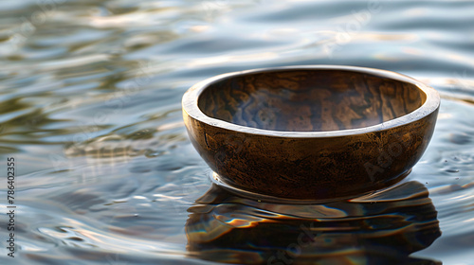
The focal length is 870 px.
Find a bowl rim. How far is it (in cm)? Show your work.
Location: (387, 125)
Edge pixels: (182, 104), (438, 102)
Size in the image = sqrt((438 - 182)^2 + (104 - 102)^2) = 256 px
True size: about 16.2 cm
Depth = focal length * true size / size in the image = 870 * 16.2 / 256 = 55.1 cm
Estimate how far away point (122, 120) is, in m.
0.727
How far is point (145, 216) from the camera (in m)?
0.548
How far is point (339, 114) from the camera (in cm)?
65.5
